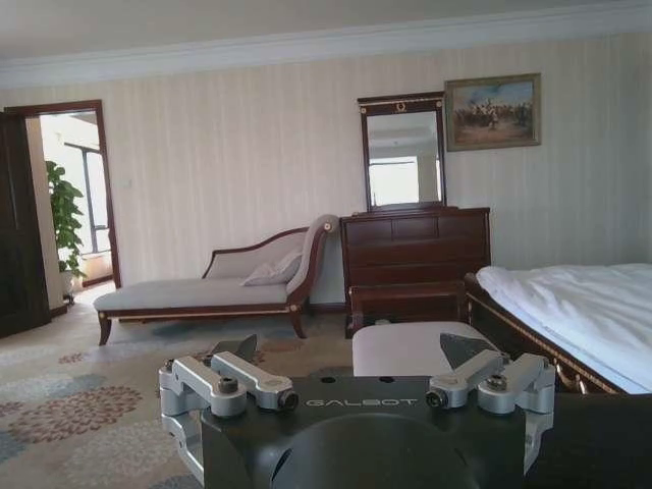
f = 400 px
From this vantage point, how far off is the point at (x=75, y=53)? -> 12 ft.
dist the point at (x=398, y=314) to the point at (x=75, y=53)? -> 12 ft.
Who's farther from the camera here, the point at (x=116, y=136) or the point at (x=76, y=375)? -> The point at (x=116, y=136).
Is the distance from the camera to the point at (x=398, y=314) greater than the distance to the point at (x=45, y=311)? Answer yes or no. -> No.
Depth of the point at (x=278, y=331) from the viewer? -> 10 ft.
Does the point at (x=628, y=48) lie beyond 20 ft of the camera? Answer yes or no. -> No.
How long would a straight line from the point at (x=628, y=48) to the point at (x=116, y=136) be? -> 15 ft.
